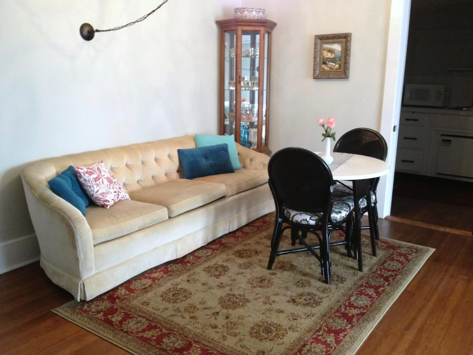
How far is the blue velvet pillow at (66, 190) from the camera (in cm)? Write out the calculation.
Edges: (57, 174), (85, 215)
Real span ~ 32.5 cm
Span in the image = sqrt((85 - 57)**2 + (215 - 174)**2) = 50 px
Focal length ~ 410 px
Depth = focal length * real span / span in the image = 410 * 32.5 / 50 = 266.5 cm
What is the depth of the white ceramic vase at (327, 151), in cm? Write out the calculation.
Edges: (325, 137), (328, 164)
Real span ~ 20.2 cm
Span in the image = sqrt((328 - 325)**2 + (164 - 137)**2) = 27 px
Depth = focal length * real span / span in the image = 410 * 20.2 / 27 = 306.7 cm
